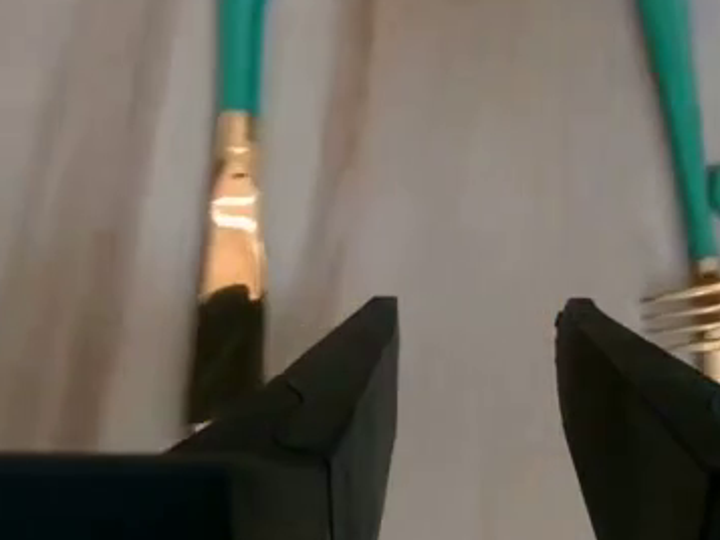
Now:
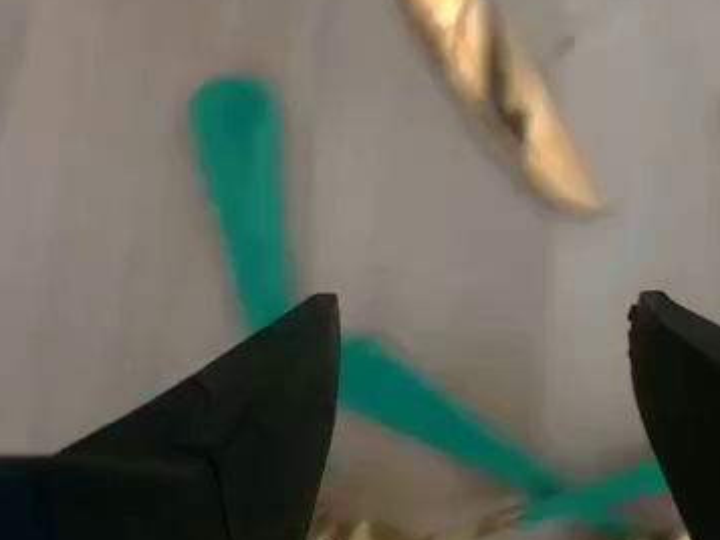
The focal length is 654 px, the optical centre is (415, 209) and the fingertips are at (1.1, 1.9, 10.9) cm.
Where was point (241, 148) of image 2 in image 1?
[665, 13]
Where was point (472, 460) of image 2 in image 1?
out of view
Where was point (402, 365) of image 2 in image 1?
out of view
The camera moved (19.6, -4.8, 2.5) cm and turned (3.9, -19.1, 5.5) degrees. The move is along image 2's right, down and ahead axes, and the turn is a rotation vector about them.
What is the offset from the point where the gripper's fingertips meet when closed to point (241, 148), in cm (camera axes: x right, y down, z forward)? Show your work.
Same point in image 1: (665, 13)
Lens distortion: small
With the camera's turn undone = (665, 13) rotated by (-3.9, 19.1, -5.5) degrees = (930, -13)
Shift in x = 930 - 241 = 689 px
Pixels from centre = 930 - 415 = 515 px
Depth = (focal length * move right - pixels from centre * move ahead) / shift = (654 * 19.6 - 515 * 2.5) / 689 = (12818.4 - 1287.5) / 689 = 11530.9 / 689 = 16.7 cm
Right of the camera = (x - centre x) * depth / focal length = (241 - 415) * 16.7 / 654 = -4.4 cm
Down from the camera = (y - centre y) * depth / focal length = (148 - 209) * 16.7 / 654 = -1.6 cm
Offset = (right, down, depth) - fingertips = (-4.4, -1.6, 16.7) - (1.1, 1.9, 10.9) = (-5.5, -3.5, 5.8) cm
Between the fingers? no
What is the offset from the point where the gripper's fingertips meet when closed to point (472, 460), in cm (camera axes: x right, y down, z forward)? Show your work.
Same point in image 1: out of view, so can't triangulate
Depth by eye: about 16.0 cm
Right of the camera = (x - centre x) * depth / focal length = (472 - 415) * 16.0 / 654 = 1.4 cm
Down from the camera = (y - centre y) * depth / focal length = (460 - 209) * 16.0 / 654 = 6.1 cm
Offset = (right, down, depth) - fingertips = (1.4, 6.1, 16.0) - (1.1, 1.9, 10.9) = (0.3, 4.2, 5.1) cm
Between the fingers? no
